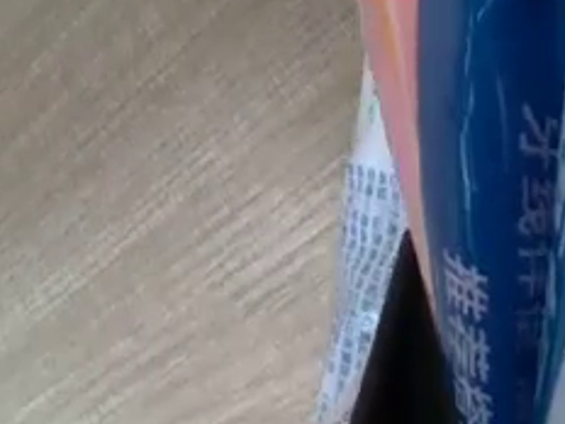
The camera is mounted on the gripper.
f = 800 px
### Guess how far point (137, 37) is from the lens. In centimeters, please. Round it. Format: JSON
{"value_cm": 23}

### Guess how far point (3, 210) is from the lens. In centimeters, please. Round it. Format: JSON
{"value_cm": 26}

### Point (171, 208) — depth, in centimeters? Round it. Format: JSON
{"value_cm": 23}

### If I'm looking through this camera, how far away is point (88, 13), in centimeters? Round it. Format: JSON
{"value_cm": 24}

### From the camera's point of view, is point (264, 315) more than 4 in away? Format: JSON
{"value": true}

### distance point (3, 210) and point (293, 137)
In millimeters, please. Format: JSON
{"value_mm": 105}

